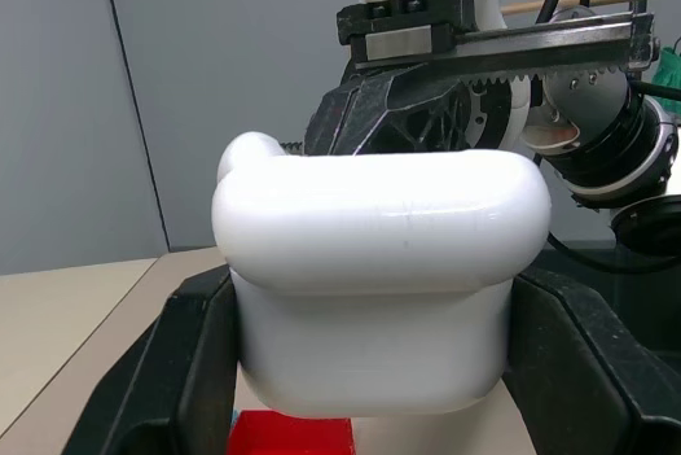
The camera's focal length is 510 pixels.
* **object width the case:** 0.046 metres
